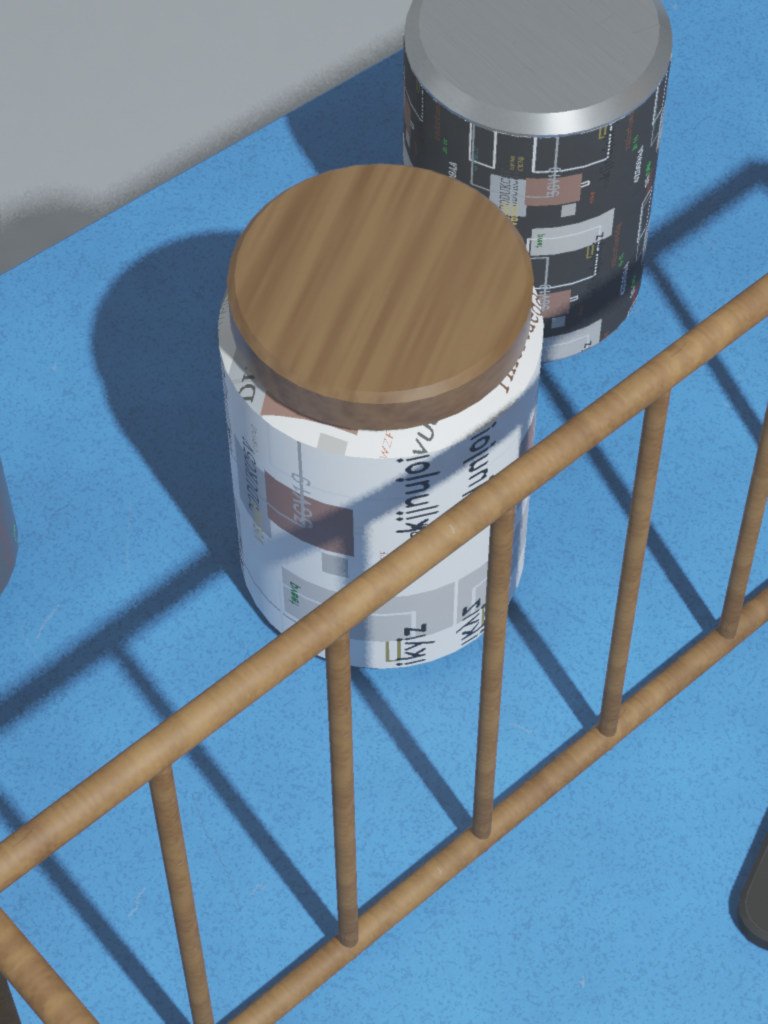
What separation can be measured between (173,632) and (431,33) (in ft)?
0.596

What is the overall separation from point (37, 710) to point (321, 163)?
214mm

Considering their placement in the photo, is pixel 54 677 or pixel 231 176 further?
pixel 231 176

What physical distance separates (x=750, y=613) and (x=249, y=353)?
0.177m

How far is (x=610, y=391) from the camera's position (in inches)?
20.50

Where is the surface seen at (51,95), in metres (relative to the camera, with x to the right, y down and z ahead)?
(-0.232, -0.291, 1.699)

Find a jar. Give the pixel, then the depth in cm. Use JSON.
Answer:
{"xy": [376, 394], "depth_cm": 57.6}

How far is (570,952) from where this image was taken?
636 mm

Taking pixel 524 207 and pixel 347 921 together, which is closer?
pixel 347 921

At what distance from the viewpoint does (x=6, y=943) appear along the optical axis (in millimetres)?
451

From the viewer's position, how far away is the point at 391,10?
1743 millimetres

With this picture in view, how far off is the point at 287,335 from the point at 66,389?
0.549 ft

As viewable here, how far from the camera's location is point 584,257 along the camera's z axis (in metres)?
0.698

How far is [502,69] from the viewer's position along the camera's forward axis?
2.160 ft

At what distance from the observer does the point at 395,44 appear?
1725mm

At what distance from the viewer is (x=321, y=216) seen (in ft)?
1.989

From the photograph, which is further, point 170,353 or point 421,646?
point 170,353

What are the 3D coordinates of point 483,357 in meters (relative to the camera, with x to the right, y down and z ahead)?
(0.024, -0.037, 0.582)
